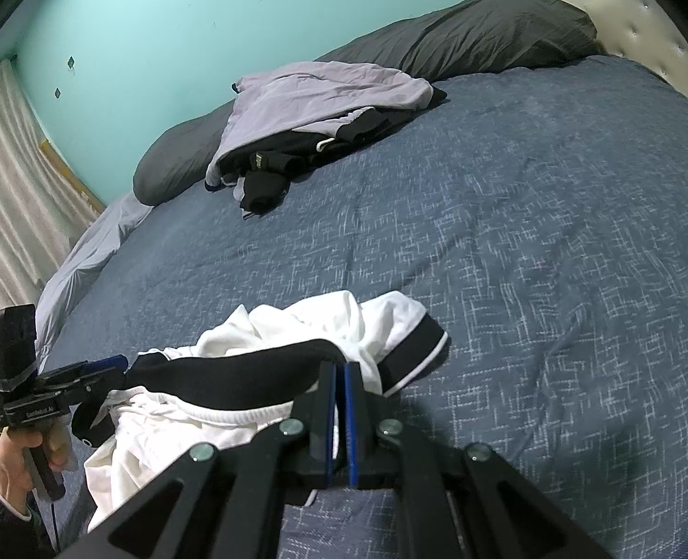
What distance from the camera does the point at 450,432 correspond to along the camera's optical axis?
129 mm

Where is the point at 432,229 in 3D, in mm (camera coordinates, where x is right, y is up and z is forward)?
(76, 44, 236)

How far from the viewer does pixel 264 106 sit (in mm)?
528

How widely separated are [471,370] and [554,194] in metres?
0.185

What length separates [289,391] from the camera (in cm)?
13.6

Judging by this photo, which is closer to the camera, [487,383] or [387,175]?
[487,383]

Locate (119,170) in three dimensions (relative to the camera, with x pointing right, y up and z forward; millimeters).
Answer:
(-1346, 693, 1251)

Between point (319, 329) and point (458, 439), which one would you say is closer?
point (458, 439)

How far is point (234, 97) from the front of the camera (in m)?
0.966

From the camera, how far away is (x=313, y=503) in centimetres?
12.9

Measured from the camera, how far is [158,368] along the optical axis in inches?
7.23

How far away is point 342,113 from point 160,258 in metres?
0.471

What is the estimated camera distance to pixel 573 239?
0.165 m

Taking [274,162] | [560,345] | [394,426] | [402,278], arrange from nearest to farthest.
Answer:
[394,426]
[560,345]
[402,278]
[274,162]

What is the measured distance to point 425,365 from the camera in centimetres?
15.3

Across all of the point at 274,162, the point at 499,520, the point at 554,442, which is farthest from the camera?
the point at 274,162

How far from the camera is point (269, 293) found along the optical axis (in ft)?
0.874

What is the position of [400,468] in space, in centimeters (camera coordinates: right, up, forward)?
(1.4, -4.6, 5.9)

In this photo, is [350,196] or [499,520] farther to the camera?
[350,196]

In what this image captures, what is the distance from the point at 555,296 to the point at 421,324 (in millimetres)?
95

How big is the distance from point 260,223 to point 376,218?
188mm

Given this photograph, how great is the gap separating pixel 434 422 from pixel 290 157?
16.31 inches

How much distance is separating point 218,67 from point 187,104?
24.2 centimetres
